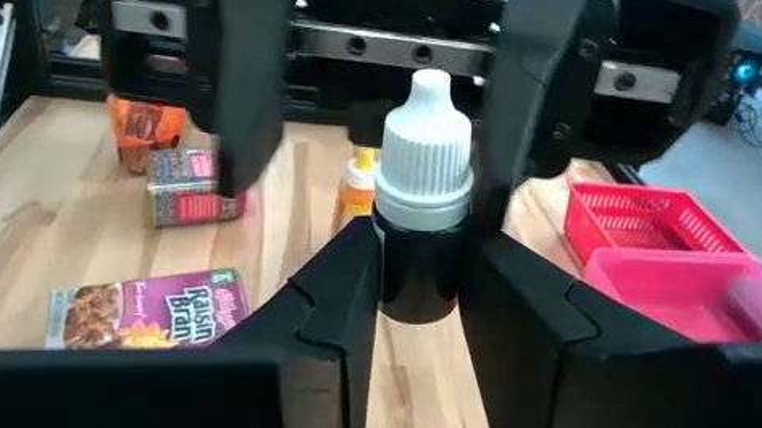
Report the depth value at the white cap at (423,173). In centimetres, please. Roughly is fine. 8 cm
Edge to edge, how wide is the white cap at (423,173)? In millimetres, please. 14 mm
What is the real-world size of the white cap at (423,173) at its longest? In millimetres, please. 26 mm
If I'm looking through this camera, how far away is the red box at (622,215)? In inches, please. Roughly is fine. 23 in
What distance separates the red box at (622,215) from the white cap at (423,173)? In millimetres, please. 570 mm
